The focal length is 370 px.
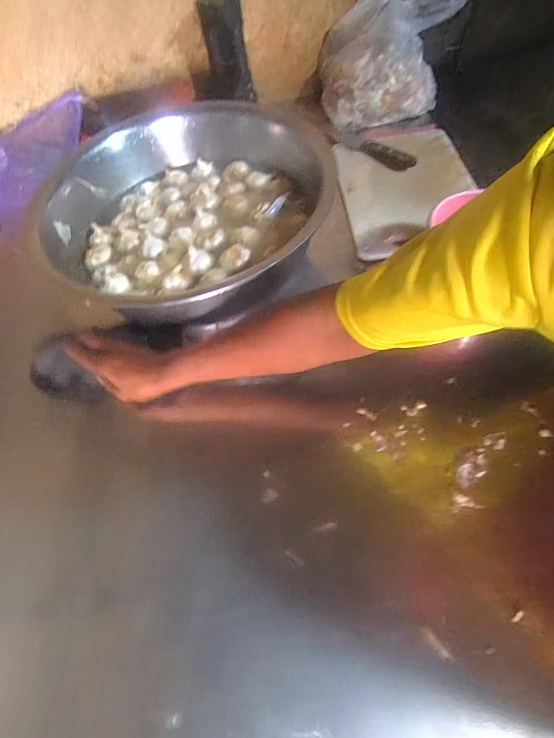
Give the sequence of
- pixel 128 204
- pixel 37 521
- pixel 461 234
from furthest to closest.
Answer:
pixel 128 204
pixel 37 521
pixel 461 234

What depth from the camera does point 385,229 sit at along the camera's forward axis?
63.8 cm

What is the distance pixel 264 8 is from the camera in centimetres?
78.9

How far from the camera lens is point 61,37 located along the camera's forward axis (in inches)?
29.56

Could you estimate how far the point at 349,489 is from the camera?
1.492ft

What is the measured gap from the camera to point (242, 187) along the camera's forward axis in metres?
0.64

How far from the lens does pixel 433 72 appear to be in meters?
0.76

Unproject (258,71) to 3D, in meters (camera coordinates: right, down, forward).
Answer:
(-0.045, -0.735, 0.872)

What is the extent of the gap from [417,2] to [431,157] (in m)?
0.31

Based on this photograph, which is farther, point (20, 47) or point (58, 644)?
point (20, 47)

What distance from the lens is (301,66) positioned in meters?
0.89

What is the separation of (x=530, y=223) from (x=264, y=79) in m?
0.96

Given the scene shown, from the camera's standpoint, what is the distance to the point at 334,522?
442 millimetres

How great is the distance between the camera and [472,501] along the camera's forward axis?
1.398 feet

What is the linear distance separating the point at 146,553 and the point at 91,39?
1009mm

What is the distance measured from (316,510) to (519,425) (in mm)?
274

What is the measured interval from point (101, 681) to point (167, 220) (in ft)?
2.04

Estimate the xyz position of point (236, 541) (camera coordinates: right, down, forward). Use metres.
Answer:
(-0.048, 0.204, 0.445)

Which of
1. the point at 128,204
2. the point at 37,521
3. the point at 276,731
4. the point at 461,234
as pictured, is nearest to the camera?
the point at 461,234

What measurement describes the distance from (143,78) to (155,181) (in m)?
0.38

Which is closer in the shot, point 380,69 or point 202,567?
point 202,567

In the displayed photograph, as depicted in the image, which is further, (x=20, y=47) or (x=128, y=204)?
(x=20, y=47)

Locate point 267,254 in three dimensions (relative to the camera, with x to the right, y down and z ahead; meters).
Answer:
(-0.014, -0.174, 0.548)
